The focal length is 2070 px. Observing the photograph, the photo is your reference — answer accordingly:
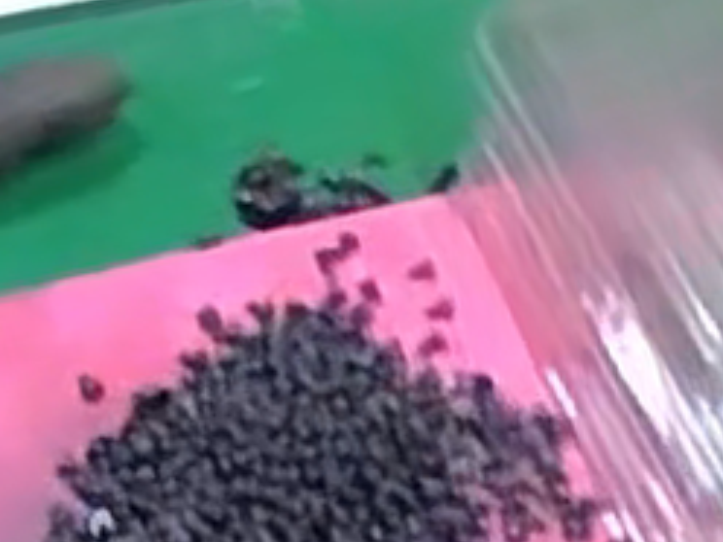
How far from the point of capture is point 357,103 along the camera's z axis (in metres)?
0.509

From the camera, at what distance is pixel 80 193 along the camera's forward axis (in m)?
0.493

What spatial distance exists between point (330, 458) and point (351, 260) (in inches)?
2.28

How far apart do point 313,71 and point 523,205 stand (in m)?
0.065

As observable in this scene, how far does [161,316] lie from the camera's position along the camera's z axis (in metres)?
0.462

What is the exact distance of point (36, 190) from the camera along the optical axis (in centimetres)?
49.0

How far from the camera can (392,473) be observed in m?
0.439

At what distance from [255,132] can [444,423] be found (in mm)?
98

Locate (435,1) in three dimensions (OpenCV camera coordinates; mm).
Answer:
(19, -68, 525)

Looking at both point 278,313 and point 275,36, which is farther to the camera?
point 275,36

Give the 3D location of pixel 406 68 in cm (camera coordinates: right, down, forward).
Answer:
(1.1, -5.0, 51.1)

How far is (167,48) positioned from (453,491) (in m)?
0.145

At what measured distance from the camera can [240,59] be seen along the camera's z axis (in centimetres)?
51.7

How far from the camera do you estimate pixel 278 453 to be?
17.05 inches

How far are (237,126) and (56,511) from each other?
12.0 cm

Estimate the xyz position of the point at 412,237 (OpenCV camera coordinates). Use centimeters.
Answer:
(1.2, -0.8, 48.3)

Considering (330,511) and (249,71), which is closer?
(330,511)

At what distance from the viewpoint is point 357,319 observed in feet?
1.530

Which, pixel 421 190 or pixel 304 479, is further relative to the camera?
pixel 421 190

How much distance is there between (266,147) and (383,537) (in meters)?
0.115

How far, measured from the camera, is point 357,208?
49.2 cm
